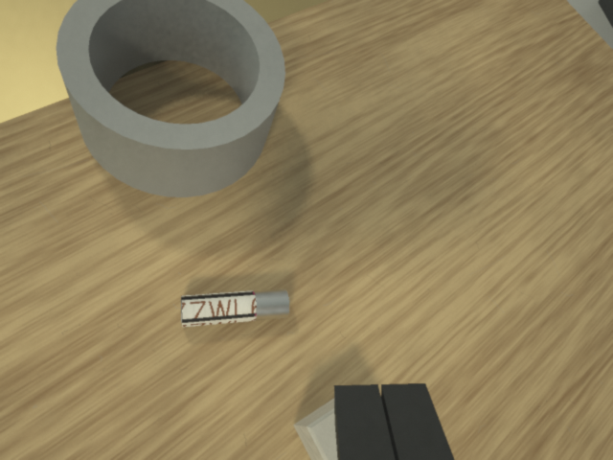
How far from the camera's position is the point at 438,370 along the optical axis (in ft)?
0.777

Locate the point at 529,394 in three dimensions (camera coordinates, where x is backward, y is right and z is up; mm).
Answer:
(-246, 122, -90)

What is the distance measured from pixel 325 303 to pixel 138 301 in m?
0.092

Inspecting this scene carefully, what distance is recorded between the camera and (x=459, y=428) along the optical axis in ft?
0.749

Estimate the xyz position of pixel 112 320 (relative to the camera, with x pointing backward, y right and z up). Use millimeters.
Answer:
(-204, -88, -41)

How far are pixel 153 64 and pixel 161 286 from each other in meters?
0.131

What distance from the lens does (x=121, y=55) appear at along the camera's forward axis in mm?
238

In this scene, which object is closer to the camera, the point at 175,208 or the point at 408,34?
the point at 175,208

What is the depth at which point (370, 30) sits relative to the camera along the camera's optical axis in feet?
1.036

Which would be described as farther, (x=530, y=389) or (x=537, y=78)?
(x=537, y=78)

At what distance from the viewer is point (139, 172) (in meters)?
0.212

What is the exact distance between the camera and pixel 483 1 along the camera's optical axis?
362 millimetres

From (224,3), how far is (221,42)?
22mm

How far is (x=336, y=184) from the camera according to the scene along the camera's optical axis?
0.262m

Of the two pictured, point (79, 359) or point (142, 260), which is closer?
point (79, 359)

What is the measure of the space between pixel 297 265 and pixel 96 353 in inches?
4.03

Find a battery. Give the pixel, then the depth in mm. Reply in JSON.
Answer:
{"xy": [234, 307], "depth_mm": 207}

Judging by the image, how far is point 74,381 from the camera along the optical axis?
191 millimetres
